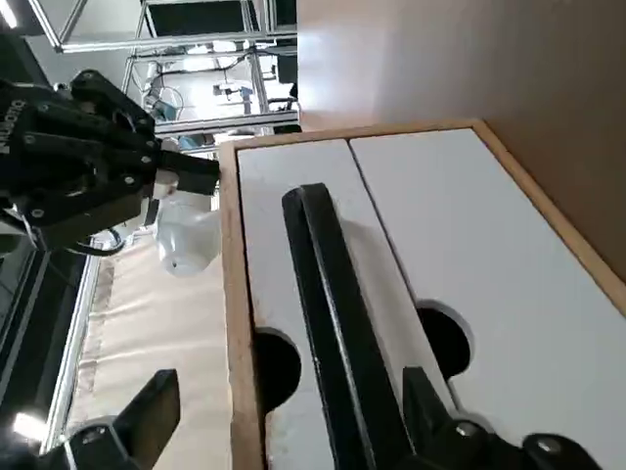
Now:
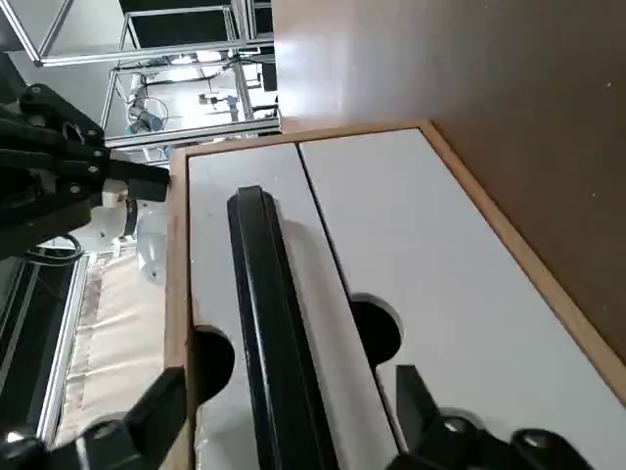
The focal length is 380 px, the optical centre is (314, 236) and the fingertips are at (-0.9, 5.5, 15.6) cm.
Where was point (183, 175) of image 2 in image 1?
[233, 168]
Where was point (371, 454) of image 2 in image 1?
out of view
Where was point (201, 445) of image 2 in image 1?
[273, 456]
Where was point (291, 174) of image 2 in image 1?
[345, 172]
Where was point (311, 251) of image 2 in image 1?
[372, 253]
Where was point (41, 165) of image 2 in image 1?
[95, 154]
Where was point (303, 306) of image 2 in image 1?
[371, 311]
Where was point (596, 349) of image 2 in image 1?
out of view
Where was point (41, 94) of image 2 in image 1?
[93, 80]
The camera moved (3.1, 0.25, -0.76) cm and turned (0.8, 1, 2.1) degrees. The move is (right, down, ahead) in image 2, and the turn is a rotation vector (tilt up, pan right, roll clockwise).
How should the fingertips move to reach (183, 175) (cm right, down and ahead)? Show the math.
Match in image 1: (233, 168)
Lens distortion: small
Without the rotation = (233, 168) rotated by (-0.8, -1, -2.1) degrees = (224, 176)
Disparity in x = 224 - 183 = 41 px
Pixels from centre = 224 - 314 = -90 px
Depth = (focal length · move right - pixels from centre · move ahead) / disparity = (380 · 3.1 - (-90) · (-0.76)) / 41 = (1178 - 68.4) / 41 = 1109.6 / 41 = 27.1 cm
Right of the camera = (x - centre x) · depth / focal length = (183 - 314) · 27.1 / 380 = -9.3 cm
Down from the camera = (y - centre y) · depth / focal length = (175 - 236) · 27.1 / 380 = -4.4 cm
From the fingertips = (right, down, depth) - fingertips = (-9.3, -4.4, 27.1) - (-0.9, 5.5, 15.6) = (-8.4, -9.9, 11.5) cm
Would the fingertips close on that exact spot? no
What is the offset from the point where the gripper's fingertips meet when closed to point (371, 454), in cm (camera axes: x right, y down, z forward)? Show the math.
Match in image 1: out of view, so can't triangulate
Depth ≈ 15.0 cm
Right of the camera = (x - centre x) · depth / focal length = (371 - 314) · 15.0 / 380 = 2.2 cm
Down from the camera = (y - centre y) · depth / focal length = (454 - 236) · 15.0 / 380 = 8.6 cm
From the fingertips = (right, down, depth) - fingertips = (2.2, 8.6, 15.0) - (-0.9, 5.5, 15.6) = (3.1, 3.1, -0.6) cm
Would the fingertips close on that exact spot? no
